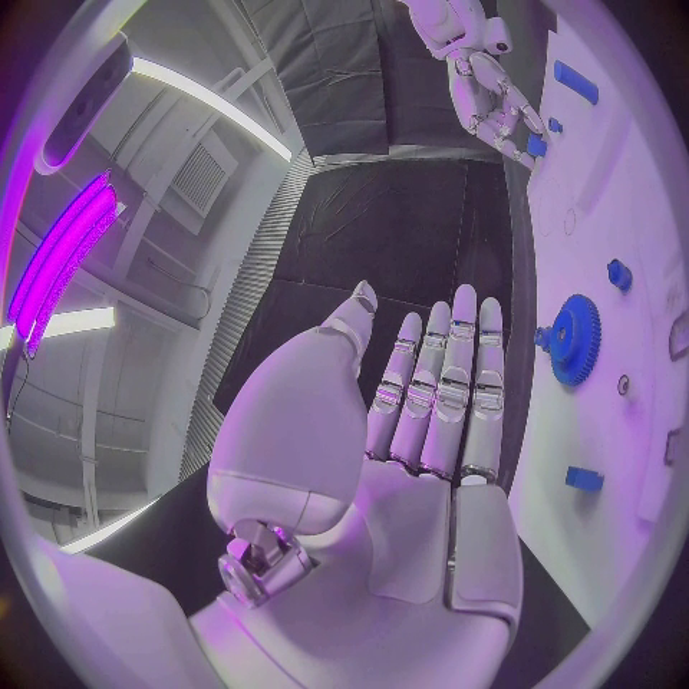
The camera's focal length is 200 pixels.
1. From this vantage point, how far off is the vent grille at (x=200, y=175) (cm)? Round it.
about 119 centimetres
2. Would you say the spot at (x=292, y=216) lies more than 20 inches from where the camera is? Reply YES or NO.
YES
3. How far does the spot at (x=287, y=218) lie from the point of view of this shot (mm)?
about 1217 millimetres
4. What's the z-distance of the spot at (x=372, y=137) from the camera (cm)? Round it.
about 90 centimetres
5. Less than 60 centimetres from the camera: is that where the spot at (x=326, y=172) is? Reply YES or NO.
NO
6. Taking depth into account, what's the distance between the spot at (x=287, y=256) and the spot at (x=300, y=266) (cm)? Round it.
about 15 centimetres
